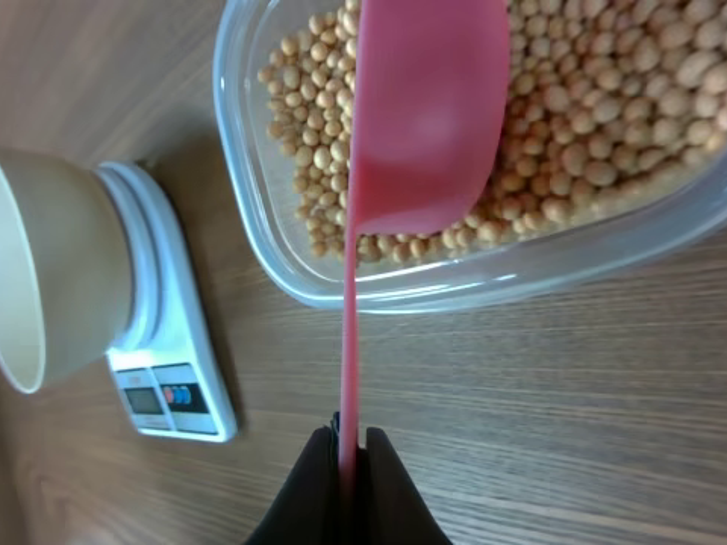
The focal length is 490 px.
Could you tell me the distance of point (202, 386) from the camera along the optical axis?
33.0cm

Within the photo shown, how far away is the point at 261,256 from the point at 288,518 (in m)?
0.123

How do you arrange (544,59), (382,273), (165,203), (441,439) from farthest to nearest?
(165,203) → (441,439) → (382,273) → (544,59)

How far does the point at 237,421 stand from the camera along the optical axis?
34.5 cm

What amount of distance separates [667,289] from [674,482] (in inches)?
2.63

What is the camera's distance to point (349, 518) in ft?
0.235

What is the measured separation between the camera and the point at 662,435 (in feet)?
0.552

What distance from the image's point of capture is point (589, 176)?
12.9 cm

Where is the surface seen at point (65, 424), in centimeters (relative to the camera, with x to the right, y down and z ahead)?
(-38.8, 19.8, 62.5)

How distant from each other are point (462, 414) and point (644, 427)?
2.86 inches

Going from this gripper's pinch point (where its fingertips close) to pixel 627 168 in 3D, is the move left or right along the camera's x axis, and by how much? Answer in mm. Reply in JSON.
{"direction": "right", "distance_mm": 69}

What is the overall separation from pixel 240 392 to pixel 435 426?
0.524 ft

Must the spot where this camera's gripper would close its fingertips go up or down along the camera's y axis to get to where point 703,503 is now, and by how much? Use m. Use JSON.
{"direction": "down", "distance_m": 0.042}

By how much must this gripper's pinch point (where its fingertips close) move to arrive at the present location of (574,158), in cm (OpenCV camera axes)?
(5.9, -6.5, 3.6)

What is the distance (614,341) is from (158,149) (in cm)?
31.7

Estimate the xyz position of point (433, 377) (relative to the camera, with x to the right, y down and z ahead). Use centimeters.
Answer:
(3.2, 4.8, 22.7)

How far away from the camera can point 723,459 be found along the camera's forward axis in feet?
0.519

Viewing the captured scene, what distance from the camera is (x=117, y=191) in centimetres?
32.3

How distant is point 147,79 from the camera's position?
0.345 m

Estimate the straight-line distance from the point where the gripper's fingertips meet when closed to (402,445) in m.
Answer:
0.163

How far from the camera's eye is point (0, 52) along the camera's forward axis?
54.4cm

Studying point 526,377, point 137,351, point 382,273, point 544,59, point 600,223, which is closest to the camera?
point 600,223

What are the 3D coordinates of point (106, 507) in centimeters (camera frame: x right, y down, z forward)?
(-30.8, 28.2, 57.6)

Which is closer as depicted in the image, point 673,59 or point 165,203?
point 673,59

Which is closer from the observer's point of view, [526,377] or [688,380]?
[688,380]

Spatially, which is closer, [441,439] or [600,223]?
[600,223]

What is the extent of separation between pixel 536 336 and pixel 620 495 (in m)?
0.064
